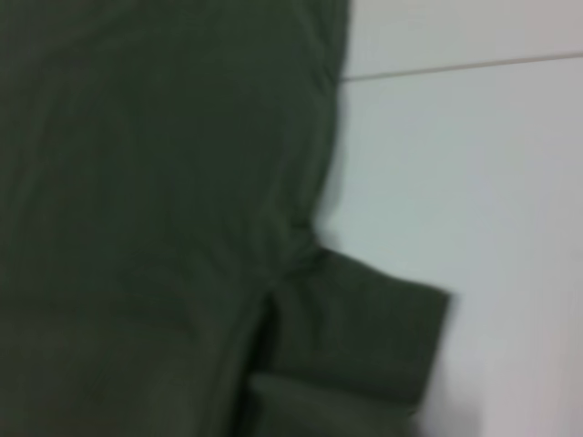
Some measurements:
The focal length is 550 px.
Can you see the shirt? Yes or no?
Yes
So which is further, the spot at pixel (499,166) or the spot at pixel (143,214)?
spot at pixel (143,214)
